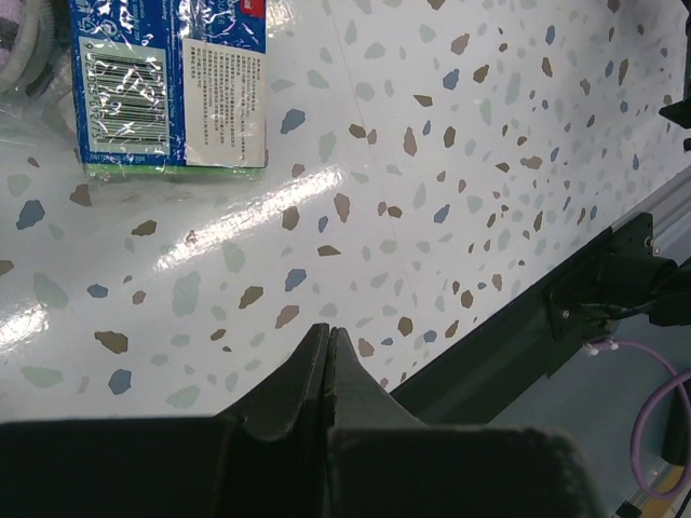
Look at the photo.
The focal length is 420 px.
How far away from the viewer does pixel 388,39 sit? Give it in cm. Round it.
28 cm
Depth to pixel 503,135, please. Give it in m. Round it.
0.36 m
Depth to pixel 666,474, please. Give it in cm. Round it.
76 cm
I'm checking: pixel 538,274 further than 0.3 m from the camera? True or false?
True
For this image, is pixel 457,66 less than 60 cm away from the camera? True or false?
True
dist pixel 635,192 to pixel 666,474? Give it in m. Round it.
0.59 m
